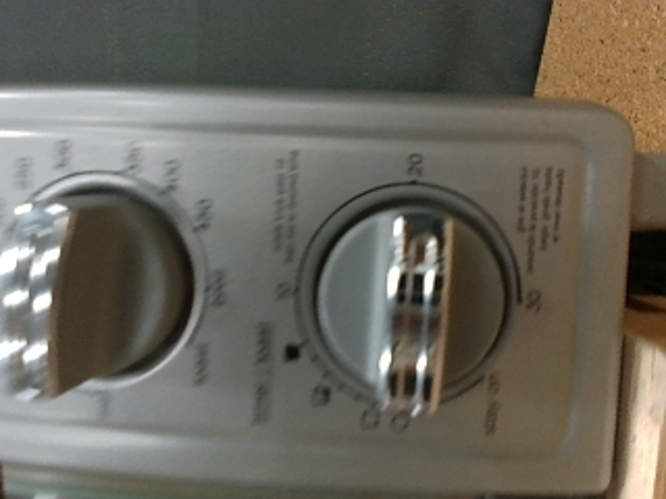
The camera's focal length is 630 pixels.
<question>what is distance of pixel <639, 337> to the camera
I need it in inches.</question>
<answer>5.1 inches</answer>
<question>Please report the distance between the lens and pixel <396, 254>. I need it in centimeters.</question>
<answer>10.6 centimeters</answer>
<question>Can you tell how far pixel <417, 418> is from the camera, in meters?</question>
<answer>0.124 meters</answer>
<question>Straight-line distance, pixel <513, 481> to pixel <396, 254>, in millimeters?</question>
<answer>54 millimeters</answer>
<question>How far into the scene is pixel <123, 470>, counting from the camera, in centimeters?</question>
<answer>13.0 centimeters</answer>
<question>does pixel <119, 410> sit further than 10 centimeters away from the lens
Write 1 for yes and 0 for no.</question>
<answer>1</answer>
